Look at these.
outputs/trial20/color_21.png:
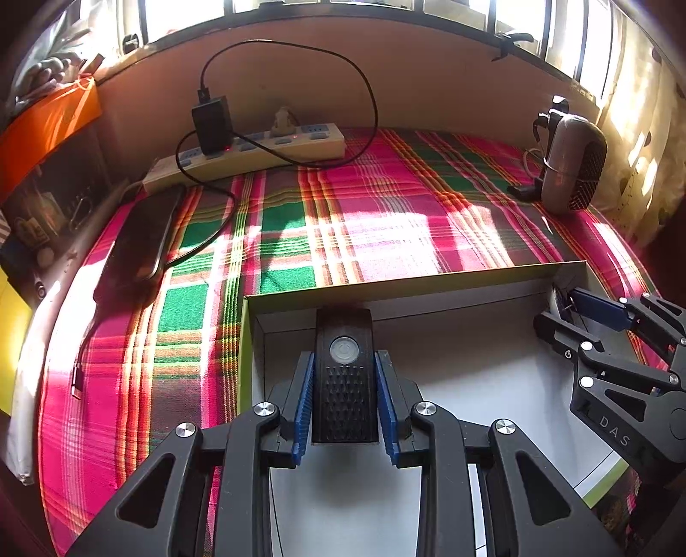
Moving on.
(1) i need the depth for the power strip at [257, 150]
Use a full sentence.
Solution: Looking through the camera, the power strip at [257, 150] is about 10.0in away.
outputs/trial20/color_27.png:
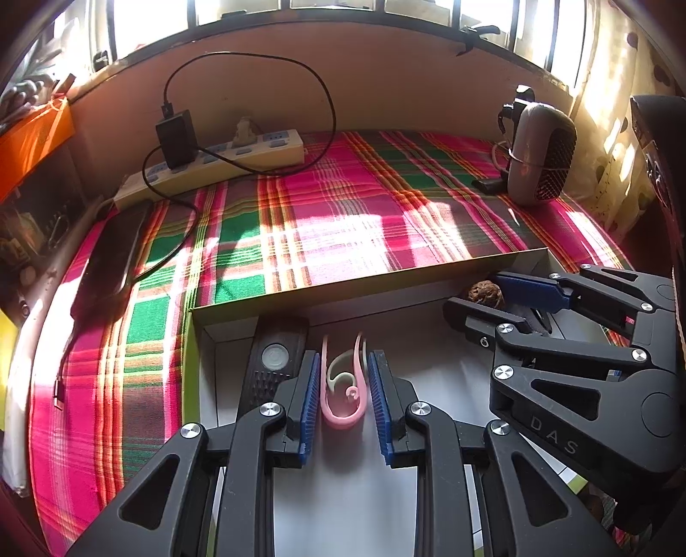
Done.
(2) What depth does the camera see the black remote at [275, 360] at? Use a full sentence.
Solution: The range from the camera to the black remote at [275, 360] is 4.5in.
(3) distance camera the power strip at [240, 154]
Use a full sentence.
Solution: Measured from the camera, the power strip at [240, 154] is 10.2in away.
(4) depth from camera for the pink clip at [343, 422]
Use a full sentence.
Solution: From the viewpoint of this photo, the pink clip at [343, 422] is 4.1in away.
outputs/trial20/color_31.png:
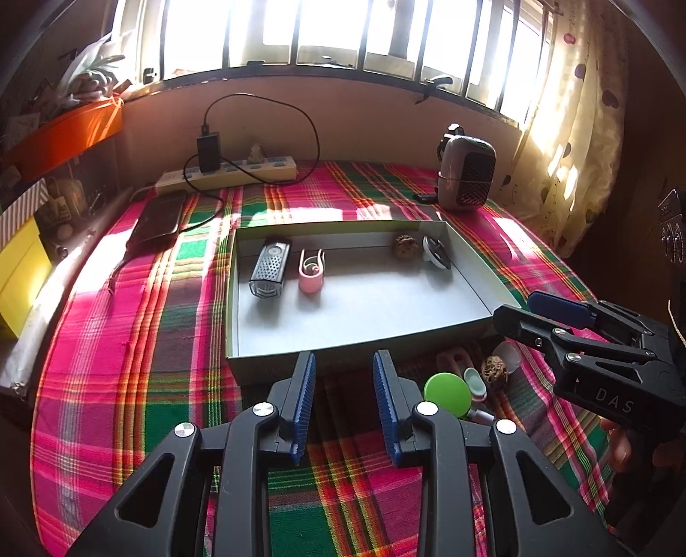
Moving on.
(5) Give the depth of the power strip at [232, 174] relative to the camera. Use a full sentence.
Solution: The photo places the power strip at [232, 174] at a depth of 15.0in.
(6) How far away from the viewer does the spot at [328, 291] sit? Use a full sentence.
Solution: The photo places the spot at [328, 291] at a depth of 9.3in.
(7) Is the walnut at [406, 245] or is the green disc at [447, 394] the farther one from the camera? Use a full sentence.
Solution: Between the walnut at [406, 245] and the green disc at [447, 394], the object deeper in the scene is the walnut.
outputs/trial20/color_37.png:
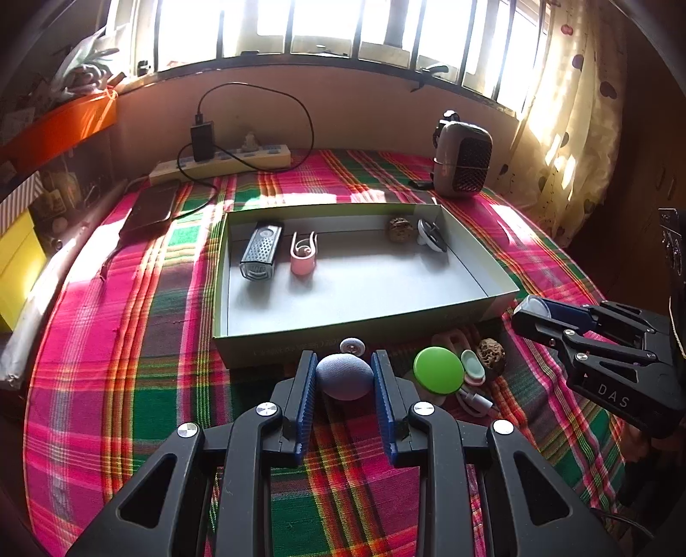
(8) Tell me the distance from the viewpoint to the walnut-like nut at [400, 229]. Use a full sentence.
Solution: The walnut-like nut at [400, 229] sits 10.4in from the camera.
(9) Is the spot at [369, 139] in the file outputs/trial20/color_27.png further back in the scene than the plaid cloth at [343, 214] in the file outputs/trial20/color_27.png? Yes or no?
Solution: Yes.
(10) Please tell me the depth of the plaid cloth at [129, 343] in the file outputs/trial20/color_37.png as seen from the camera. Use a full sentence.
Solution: Relative to the camera, the plaid cloth at [129, 343] in the file outputs/trial20/color_37.png sits at a depth of 6.1in.
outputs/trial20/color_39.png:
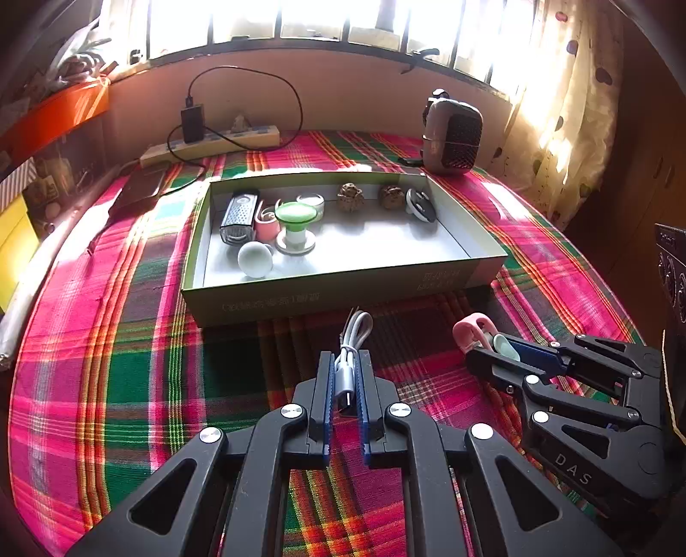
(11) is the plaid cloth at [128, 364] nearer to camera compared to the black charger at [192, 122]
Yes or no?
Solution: Yes.
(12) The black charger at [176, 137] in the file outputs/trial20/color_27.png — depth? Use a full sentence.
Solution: The distance from the camera to the black charger at [176, 137] in the file outputs/trial20/color_27.png is 8.9in.
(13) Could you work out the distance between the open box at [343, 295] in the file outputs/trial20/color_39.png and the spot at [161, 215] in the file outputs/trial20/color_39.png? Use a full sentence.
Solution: Between the open box at [343, 295] in the file outputs/trial20/color_39.png and the spot at [161, 215] in the file outputs/trial20/color_39.png, the distance is 9.0in.
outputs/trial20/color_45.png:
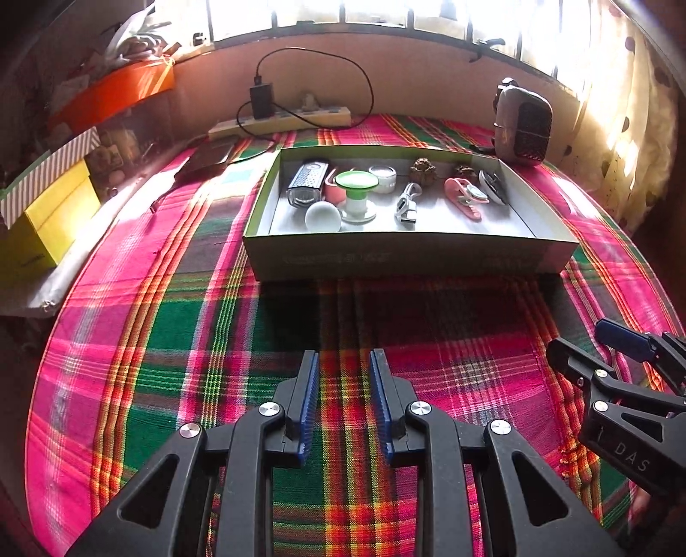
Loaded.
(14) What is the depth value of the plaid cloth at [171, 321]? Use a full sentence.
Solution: In camera coordinates, the plaid cloth at [171, 321] has a depth of 5.6in.
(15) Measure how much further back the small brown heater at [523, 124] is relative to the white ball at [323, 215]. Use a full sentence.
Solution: Relative to the camera, the small brown heater at [523, 124] is deeper than the white ball at [323, 215] by 3.7in.
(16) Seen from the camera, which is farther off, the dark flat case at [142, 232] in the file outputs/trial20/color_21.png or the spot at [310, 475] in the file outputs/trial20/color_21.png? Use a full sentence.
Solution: Between the dark flat case at [142, 232] in the file outputs/trial20/color_21.png and the spot at [310, 475] in the file outputs/trial20/color_21.png, the greater distance from the camera belongs to the dark flat case at [142, 232] in the file outputs/trial20/color_21.png.
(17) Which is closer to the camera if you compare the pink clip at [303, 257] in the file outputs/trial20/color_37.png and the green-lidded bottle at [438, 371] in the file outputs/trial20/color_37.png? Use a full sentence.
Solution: Measured from the camera, the closer of the pink clip at [303, 257] in the file outputs/trial20/color_37.png and the green-lidded bottle at [438, 371] in the file outputs/trial20/color_37.png is the green-lidded bottle.
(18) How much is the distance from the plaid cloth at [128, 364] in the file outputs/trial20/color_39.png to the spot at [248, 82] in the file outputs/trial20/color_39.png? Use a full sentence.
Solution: A straight line from the plaid cloth at [128, 364] in the file outputs/trial20/color_39.png to the spot at [248, 82] in the file outputs/trial20/color_39.png would be 21.0in long.
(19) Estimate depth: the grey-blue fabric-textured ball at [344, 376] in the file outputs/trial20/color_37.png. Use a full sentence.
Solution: Measured from the camera, the grey-blue fabric-textured ball at [344, 376] in the file outputs/trial20/color_37.png is 4.2in away.
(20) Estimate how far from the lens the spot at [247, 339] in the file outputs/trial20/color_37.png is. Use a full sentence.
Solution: Relative to the camera, the spot at [247, 339] in the file outputs/trial20/color_37.png sits at a depth of 5.5in.
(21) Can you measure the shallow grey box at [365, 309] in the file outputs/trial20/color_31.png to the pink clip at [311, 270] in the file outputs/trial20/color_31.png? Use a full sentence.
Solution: The distance separating the shallow grey box at [365, 309] in the file outputs/trial20/color_31.png and the pink clip at [311, 270] in the file outputs/trial20/color_31.png is roughly 2.4in.
